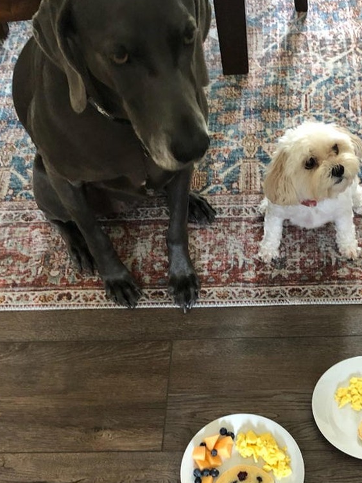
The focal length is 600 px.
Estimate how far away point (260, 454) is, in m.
1.304
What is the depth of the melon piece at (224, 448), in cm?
131.8
